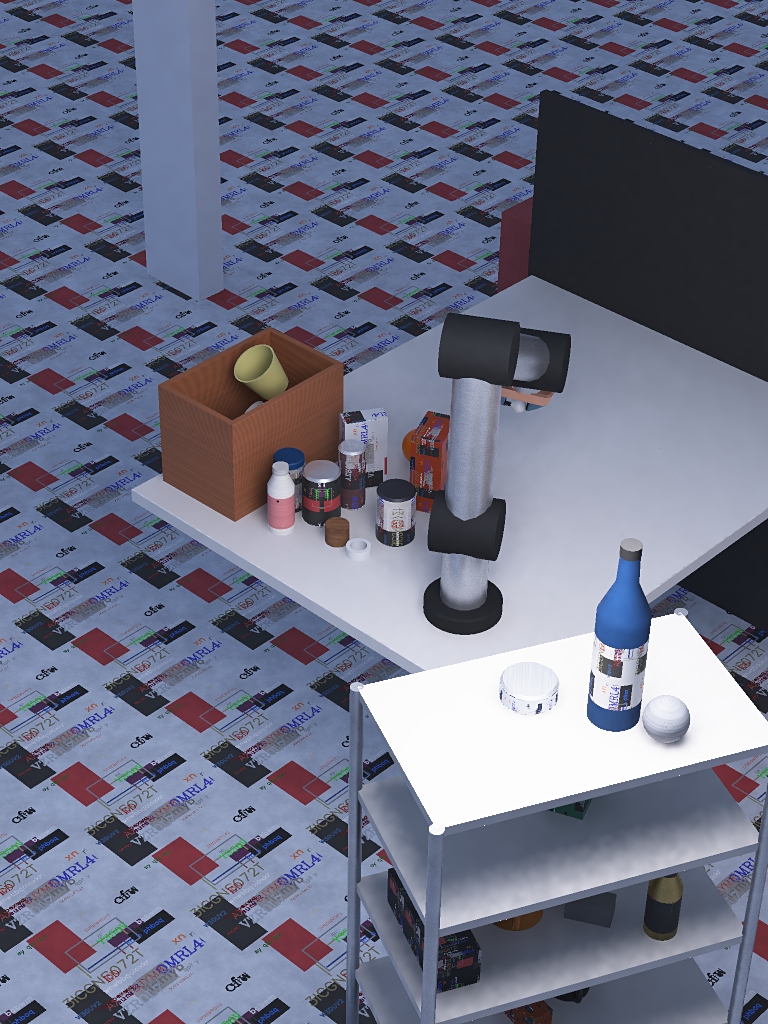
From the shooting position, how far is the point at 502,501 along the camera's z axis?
3603mm

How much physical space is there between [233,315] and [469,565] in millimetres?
2347

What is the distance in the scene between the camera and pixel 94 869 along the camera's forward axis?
407.2 cm

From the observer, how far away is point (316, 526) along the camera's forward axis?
12.931 ft

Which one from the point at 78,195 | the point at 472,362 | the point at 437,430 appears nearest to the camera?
the point at 472,362

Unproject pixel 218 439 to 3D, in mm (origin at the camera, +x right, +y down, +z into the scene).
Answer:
(-308, -135, 3875)

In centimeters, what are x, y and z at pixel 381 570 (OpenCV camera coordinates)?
(-0.5, 10.8, 383.9)

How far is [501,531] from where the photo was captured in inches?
143.49

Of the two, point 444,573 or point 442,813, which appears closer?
point 442,813

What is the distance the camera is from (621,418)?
14.019ft

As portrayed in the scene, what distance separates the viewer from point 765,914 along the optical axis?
157.81 inches

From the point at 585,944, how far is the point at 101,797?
141.3 centimetres

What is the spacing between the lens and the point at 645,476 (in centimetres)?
410.4

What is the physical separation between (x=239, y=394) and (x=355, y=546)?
43.8 cm

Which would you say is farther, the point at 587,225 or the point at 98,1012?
the point at 587,225

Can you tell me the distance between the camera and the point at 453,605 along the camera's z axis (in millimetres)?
3691

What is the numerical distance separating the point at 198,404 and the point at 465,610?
646mm
